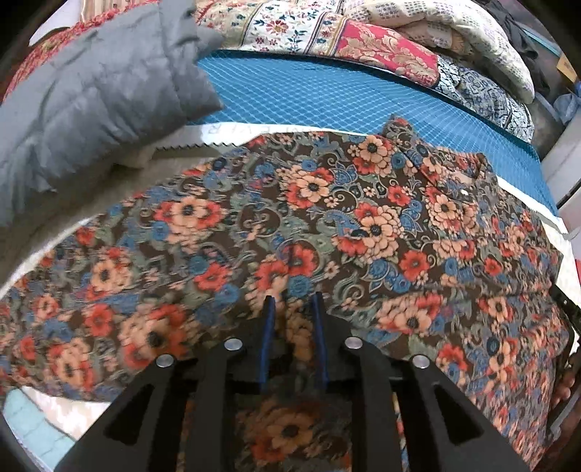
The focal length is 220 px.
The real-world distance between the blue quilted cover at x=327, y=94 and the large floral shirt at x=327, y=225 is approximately 23.6 centimetres.
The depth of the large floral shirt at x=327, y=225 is 15.4 centimetres.
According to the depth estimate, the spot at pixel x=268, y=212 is 15.4 centimetres from the camera.
